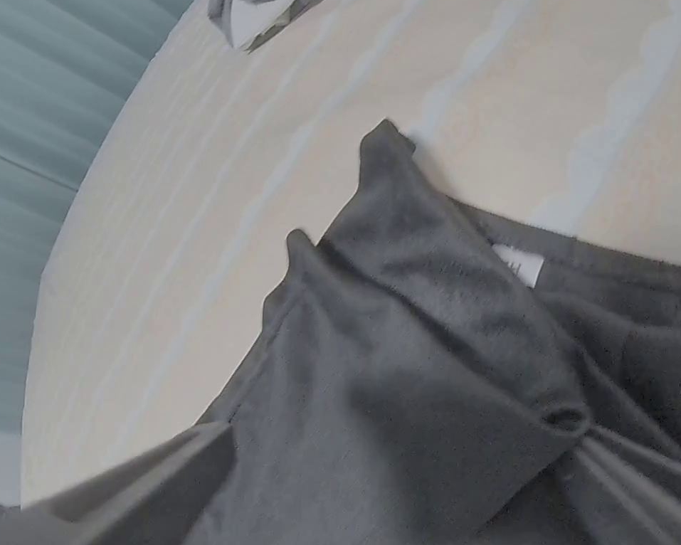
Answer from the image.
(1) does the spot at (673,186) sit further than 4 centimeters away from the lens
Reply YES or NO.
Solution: YES
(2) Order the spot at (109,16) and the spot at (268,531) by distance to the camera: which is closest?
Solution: The spot at (268,531)
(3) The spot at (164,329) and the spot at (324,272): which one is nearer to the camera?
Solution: The spot at (324,272)
